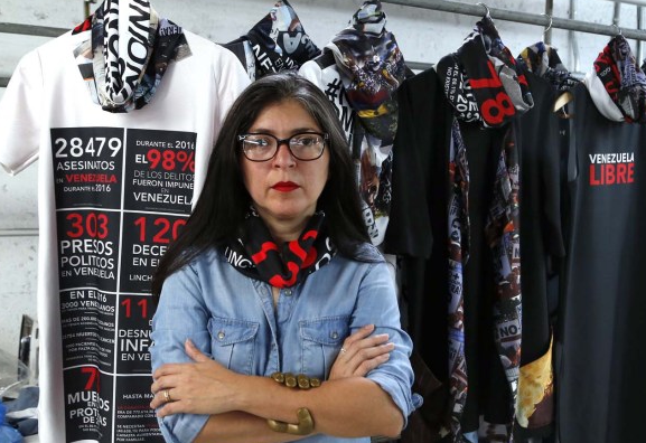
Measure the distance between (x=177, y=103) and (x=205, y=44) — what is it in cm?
13

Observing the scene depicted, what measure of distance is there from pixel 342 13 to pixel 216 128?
114 cm

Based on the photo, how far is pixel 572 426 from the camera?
1859mm

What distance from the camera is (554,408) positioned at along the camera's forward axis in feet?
6.11

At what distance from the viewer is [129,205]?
4.40 ft

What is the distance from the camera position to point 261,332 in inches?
41.3

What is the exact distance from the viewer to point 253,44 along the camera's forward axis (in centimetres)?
147

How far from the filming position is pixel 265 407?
95 centimetres

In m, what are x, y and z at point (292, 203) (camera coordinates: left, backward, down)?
(0.04, -1.03, -0.03)

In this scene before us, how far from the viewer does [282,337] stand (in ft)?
3.46

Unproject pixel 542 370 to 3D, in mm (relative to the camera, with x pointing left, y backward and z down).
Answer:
(-572, -1790, 390)

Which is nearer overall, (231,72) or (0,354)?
(231,72)

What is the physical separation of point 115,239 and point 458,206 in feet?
2.56

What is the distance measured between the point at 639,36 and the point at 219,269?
169 centimetres

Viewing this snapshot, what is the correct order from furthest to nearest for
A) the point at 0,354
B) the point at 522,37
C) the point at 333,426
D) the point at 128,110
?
the point at 522,37, the point at 0,354, the point at 128,110, the point at 333,426

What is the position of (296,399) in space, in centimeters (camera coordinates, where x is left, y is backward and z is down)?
(4, -96, 25)

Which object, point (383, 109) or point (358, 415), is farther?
point (383, 109)

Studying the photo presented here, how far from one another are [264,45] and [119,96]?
0.36m

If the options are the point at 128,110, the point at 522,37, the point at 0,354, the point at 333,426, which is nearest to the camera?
the point at 333,426

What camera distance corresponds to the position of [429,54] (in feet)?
8.33

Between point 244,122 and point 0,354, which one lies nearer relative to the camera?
point 244,122

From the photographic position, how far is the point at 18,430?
1.54 metres

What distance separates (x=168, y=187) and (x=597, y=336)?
124 cm
